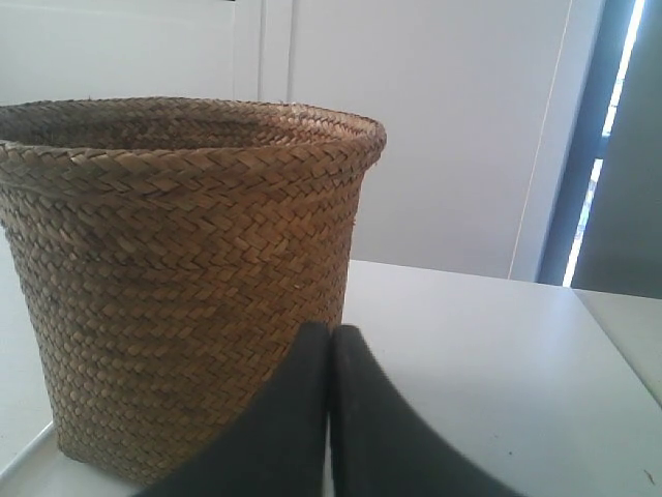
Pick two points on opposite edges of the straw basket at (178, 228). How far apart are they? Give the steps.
True size ≈ 19.6 cm
Edges: (23, 290), (343, 290)
Size in pixels = 343 − 23 = 320 px
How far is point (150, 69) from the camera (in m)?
0.864
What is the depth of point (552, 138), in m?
0.796
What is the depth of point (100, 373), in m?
0.299
